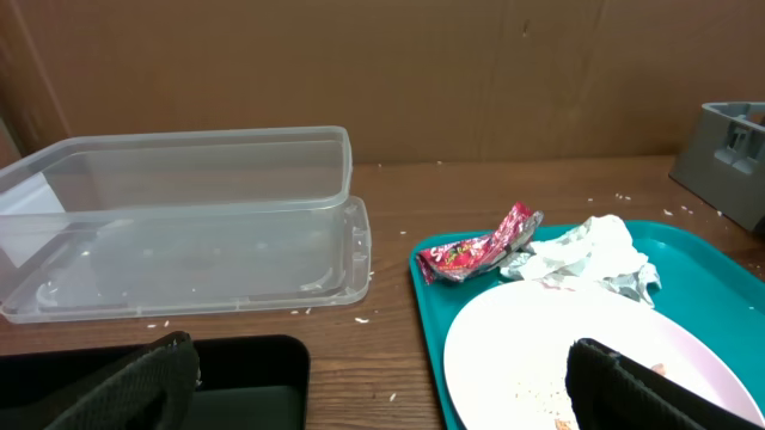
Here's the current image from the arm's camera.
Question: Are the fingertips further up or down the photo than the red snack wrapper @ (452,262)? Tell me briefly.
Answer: In the photo, the fingertips appear further down.

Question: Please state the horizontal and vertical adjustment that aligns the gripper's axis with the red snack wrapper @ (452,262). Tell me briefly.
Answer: Move the gripper 6.5 cm right and 12.7 cm down.

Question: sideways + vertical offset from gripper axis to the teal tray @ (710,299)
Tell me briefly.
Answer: Go 29.3 cm right and 14.6 cm down.

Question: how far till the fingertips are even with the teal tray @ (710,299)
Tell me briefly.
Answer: That'd be 20.6 cm.

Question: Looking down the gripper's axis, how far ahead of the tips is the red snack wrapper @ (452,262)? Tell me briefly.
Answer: 23.8 cm in the pointing direction.

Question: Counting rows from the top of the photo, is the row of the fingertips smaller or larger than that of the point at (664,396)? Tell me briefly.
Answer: The row number is smaller for the fingertips.

